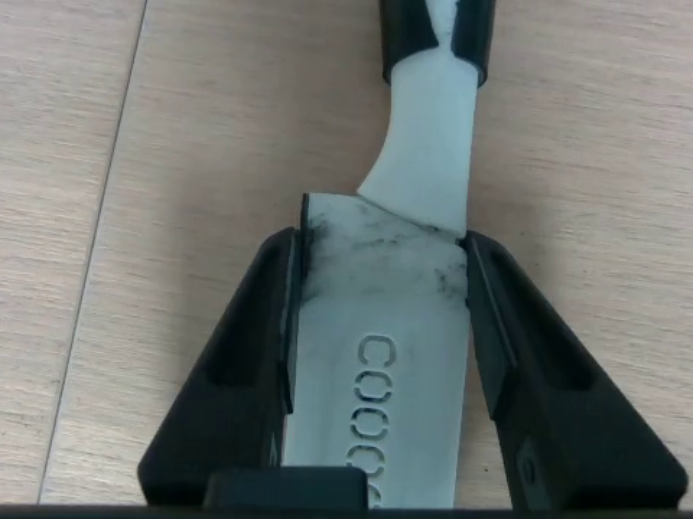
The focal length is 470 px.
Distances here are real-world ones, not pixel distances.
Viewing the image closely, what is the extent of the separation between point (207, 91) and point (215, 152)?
1.9cm

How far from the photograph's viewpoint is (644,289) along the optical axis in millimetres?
142

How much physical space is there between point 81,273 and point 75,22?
0.253ft

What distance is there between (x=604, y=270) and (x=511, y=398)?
0.074 meters

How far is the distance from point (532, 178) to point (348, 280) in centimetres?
6.8

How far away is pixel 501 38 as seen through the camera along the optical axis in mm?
149

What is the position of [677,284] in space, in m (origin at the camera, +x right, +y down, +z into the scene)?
(0.100, 0.008, 0.142)

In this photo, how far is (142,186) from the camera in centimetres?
13.9

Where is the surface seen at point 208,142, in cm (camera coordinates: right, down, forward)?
(-4.1, -3.5, 14.2)

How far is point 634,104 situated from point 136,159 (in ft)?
0.503

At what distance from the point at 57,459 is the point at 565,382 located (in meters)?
0.129

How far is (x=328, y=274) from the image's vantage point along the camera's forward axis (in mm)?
118

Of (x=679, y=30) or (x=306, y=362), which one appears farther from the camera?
(x=679, y=30)

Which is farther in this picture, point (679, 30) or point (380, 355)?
point (679, 30)

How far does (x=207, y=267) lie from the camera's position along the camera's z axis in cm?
13.7

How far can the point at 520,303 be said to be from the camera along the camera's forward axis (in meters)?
0.099

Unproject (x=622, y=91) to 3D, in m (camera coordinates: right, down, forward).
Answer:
(0.087, -0.053, 0.148)

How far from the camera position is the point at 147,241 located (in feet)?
0.450

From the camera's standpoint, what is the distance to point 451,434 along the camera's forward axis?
0.117 meters

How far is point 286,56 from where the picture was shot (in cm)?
14.6
